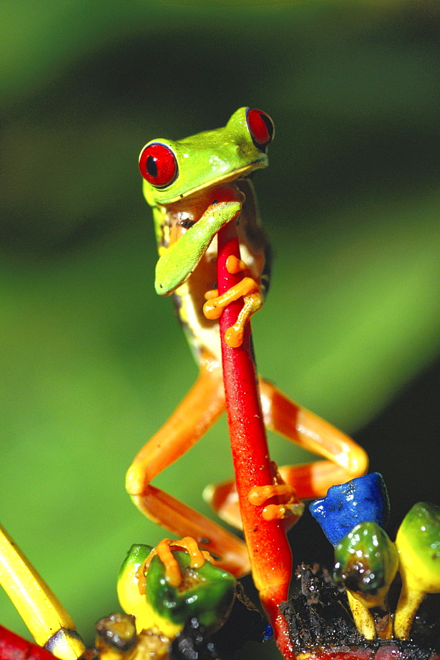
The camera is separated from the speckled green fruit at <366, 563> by 6.8 inches.
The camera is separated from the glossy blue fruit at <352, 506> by 7.4 inches.
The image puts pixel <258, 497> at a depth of 8.1 inches.
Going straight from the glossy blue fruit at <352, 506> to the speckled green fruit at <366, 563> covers 0.6 inches.
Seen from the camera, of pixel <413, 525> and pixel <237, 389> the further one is pixel <237, 389>.
